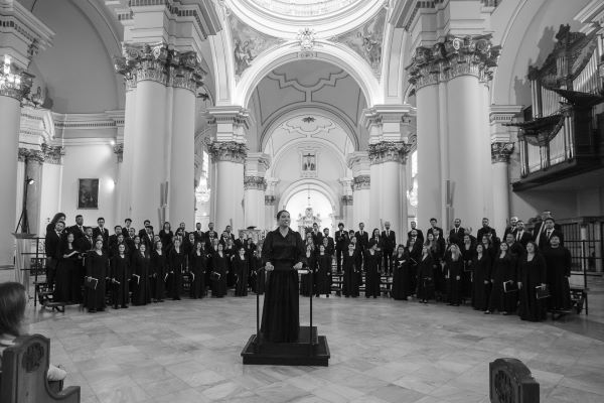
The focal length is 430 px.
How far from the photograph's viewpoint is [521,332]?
5.84 meters

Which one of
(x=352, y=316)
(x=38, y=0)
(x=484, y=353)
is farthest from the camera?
(x=38, y=0)

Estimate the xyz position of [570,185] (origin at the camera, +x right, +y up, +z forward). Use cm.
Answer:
(905, 53, 1460)

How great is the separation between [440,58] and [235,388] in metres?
8.19

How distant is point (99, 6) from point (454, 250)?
13275 mm

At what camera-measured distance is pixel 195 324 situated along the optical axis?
6.39 m

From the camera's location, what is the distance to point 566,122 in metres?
12.7

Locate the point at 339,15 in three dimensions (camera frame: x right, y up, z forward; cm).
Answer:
(160, 785, 1830)

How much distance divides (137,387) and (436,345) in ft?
10.9

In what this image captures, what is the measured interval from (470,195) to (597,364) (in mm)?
4892

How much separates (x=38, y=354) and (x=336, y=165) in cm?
3652

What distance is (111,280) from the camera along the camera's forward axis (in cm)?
807

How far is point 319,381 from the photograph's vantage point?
12.6 ft

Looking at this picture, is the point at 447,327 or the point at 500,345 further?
the point at 447,327

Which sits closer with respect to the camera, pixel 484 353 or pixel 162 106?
pixel 484 353

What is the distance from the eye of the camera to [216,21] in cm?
1145

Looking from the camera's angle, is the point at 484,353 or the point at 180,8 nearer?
the point at 484,353

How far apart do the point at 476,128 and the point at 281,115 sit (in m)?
17.2

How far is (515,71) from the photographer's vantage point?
15.1 meters

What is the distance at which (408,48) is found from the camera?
681 inches

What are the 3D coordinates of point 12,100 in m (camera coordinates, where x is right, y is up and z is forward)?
(-6.31, 2.21, 9.44)

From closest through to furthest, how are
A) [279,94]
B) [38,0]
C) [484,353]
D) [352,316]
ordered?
[484,353] < [352,316] < [38,0] < [279,94]

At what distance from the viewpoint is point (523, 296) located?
6.87 meters
